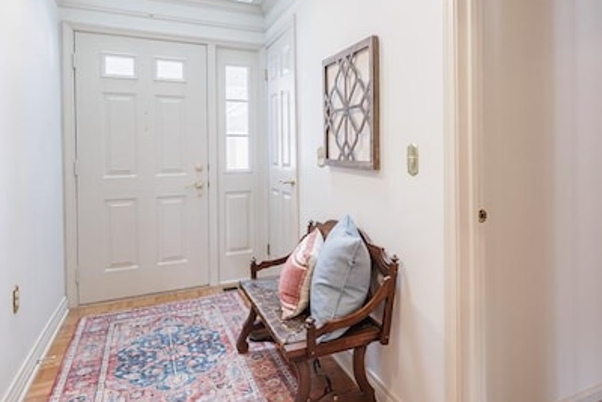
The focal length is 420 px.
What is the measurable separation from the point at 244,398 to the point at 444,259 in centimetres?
126

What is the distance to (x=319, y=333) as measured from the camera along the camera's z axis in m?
1.71

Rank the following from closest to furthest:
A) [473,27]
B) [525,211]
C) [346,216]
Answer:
1. [473,27]
2. [525,211]
3. [346,216]

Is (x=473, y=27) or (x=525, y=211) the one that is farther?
(x=525, y=211)

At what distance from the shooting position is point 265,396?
7.14 ft

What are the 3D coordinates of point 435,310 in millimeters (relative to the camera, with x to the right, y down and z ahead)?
(508, 407, 1564)

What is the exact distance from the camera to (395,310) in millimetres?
1849

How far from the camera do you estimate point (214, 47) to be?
369 cm

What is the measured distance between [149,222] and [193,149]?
2.21 ft

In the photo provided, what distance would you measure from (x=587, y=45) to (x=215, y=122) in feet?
9.55

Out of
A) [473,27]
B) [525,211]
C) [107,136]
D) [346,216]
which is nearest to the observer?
[473,27]

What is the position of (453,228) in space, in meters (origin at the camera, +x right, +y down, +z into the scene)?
(0.53, 0.09, 1.40)

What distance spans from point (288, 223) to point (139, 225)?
1252 millimetres

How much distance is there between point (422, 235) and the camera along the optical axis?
161 centimetres

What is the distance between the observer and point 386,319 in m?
1.81

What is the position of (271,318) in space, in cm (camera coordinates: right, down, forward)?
(-12, 53, 205)

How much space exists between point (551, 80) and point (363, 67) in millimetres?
833

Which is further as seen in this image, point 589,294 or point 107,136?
point 107,136

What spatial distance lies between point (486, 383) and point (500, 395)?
0.34ft

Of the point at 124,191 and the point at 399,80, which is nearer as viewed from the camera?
the point at 399,80

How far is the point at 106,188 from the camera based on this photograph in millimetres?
3585

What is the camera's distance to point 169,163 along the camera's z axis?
12.1ft

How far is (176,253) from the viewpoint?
12.5 feet
